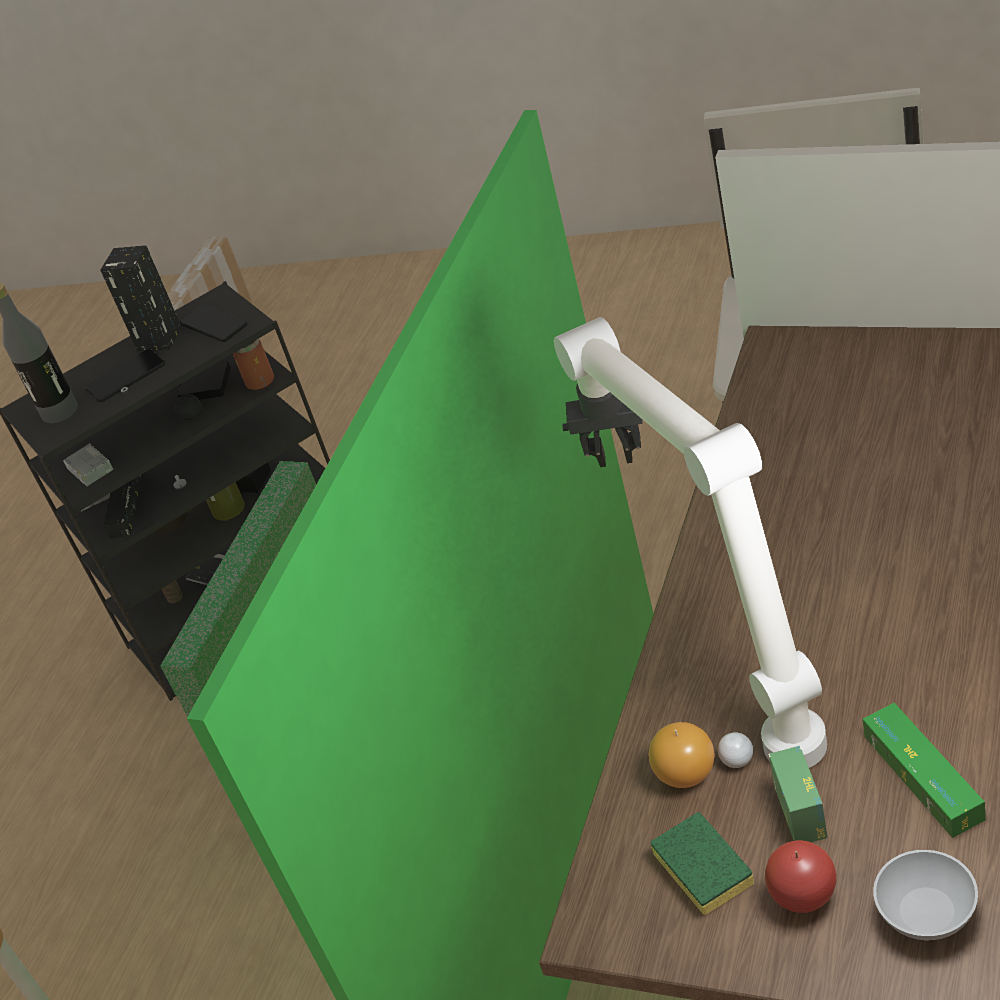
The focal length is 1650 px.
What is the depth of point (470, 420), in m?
2.348
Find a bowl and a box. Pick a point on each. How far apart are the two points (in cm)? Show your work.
Bowl: at (925, 894), depth ≈ 182.9 cm
Box: at (798, 795), depth ≈ 188.7 cm
Difference across the image ≈ 16.3 cm
Depth difference = 188.7 − 182.9 = 5.8 cm
Straight-line distance = √(difference across the image² + depth difference²) = √(16.3² + 5.8²) = 17.3 cm
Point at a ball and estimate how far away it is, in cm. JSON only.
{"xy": [735, 750], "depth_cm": 199.2}
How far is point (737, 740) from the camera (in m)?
1.997
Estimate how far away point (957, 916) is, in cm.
179.6
